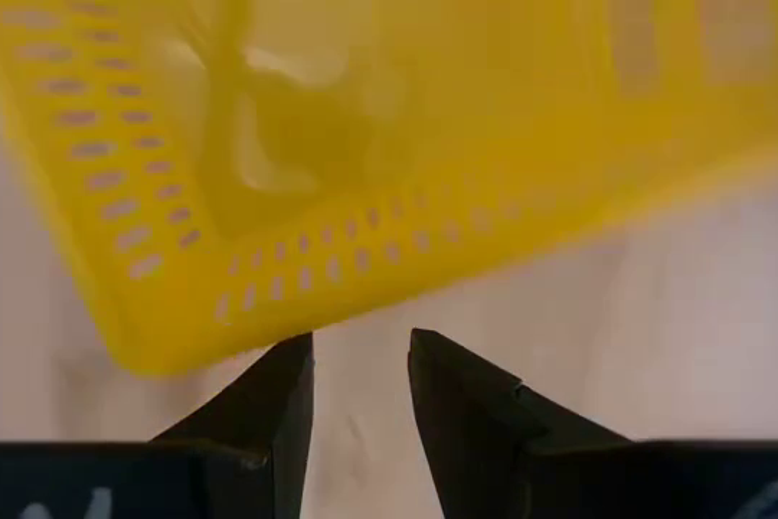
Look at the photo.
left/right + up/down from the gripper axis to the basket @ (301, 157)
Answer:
1.7 centimeters to the left; 3.6 centimeters up
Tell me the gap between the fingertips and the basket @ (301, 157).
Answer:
6.0 centimeters
